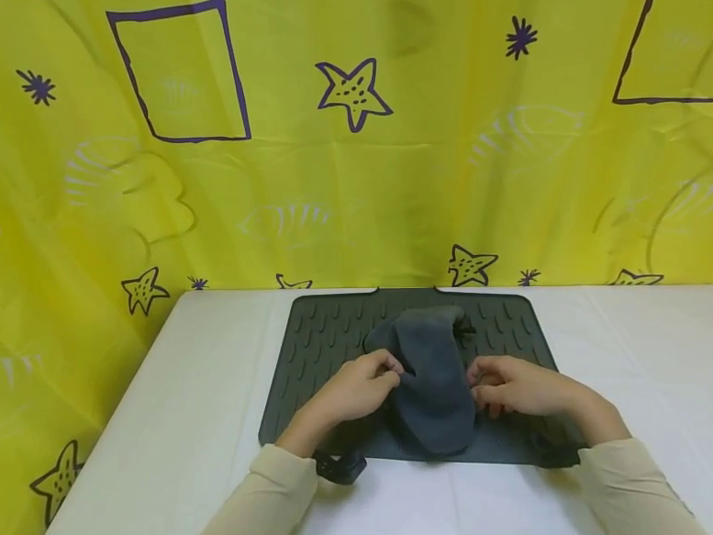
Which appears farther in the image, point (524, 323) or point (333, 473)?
point (524, 323)

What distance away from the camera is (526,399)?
48.8cm

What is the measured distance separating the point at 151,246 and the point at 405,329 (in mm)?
465

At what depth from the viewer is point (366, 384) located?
49.3cm

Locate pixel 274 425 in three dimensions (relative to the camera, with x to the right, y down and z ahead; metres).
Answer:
(-0.108, 0.228, 0.576)

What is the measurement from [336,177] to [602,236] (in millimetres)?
425

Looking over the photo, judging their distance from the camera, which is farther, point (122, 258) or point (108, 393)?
point (122, 258)

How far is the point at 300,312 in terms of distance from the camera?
2.445 ft

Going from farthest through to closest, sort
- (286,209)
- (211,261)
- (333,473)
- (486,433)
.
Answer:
(211,261)
(286,209)
(486,433)
(333,473)

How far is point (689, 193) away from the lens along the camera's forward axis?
63.0 centimetres

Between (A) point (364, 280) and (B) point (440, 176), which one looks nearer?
(B) point (440, 176)

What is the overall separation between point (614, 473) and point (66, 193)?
0.730 meters

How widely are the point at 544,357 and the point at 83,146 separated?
73.4cm

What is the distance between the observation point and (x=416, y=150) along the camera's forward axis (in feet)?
1.956

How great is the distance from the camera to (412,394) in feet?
1.801

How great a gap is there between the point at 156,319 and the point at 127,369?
0.481 feet

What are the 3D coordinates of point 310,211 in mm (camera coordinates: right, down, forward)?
(-73, -99, 676)

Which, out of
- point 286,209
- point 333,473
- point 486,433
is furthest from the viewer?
point 286,209

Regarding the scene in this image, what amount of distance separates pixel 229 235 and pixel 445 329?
382mm

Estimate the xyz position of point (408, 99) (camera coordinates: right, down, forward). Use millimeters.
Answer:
(66, -239, 545)

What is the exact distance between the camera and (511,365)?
20.40 inches

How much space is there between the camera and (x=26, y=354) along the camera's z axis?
482 mm

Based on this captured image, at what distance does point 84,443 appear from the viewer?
0.582 m
